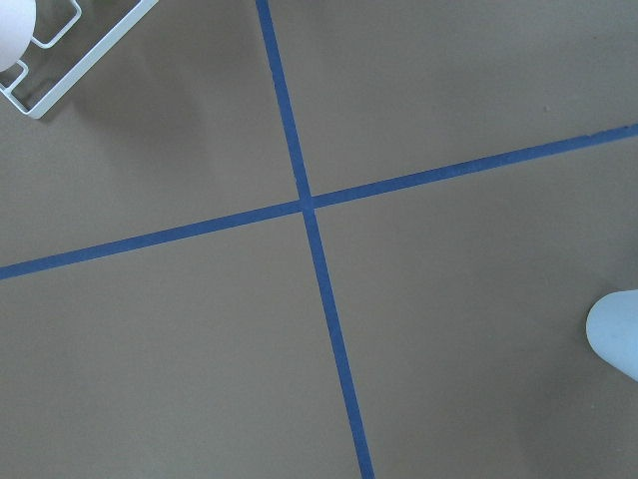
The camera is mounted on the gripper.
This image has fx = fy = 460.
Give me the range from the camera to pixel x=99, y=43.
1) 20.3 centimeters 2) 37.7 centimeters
2
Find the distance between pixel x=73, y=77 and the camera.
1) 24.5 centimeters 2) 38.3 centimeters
2
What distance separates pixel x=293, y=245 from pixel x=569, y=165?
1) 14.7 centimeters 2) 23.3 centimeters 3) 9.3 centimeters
2
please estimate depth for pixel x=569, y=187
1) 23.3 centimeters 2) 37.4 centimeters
2
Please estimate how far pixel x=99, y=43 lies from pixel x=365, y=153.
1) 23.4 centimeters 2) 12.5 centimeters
1
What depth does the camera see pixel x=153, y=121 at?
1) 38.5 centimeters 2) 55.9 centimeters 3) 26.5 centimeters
1
